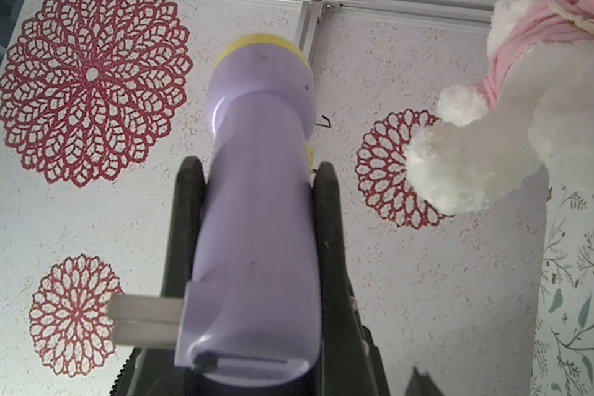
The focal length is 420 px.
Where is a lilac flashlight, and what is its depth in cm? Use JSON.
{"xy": [251, 299], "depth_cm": 9.3}
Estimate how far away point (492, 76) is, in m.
0.448
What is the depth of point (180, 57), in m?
0.729
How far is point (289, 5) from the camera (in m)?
0.713
